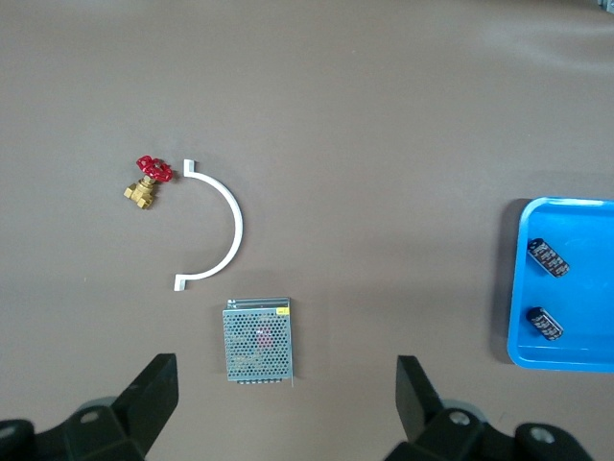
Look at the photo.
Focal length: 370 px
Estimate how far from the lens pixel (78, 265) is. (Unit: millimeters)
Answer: approximately 579 mm
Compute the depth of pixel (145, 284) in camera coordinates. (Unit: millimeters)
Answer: approximately 582 mm
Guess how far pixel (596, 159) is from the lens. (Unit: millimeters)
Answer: approximately 575 mm
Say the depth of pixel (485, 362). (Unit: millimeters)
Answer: approximately 599 mm
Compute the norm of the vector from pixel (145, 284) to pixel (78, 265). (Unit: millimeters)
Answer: approximately 109 mm
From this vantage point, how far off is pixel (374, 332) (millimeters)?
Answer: approximately 592 mm
